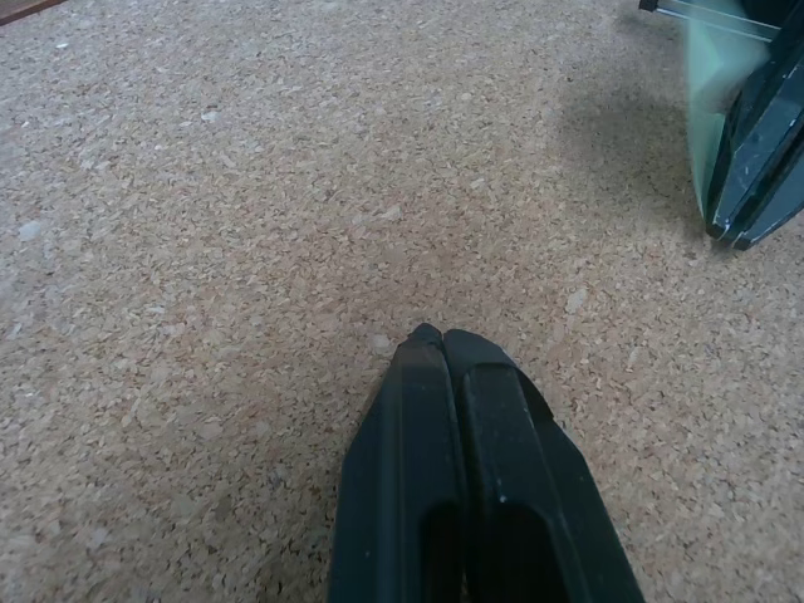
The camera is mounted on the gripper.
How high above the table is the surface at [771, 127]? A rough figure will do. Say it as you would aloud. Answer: Two centimetres.
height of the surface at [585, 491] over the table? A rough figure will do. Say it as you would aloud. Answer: Three centimetres.
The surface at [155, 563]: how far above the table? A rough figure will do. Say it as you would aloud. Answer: Zero centimetres.
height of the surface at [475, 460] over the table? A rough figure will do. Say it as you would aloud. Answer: Three centimetres.
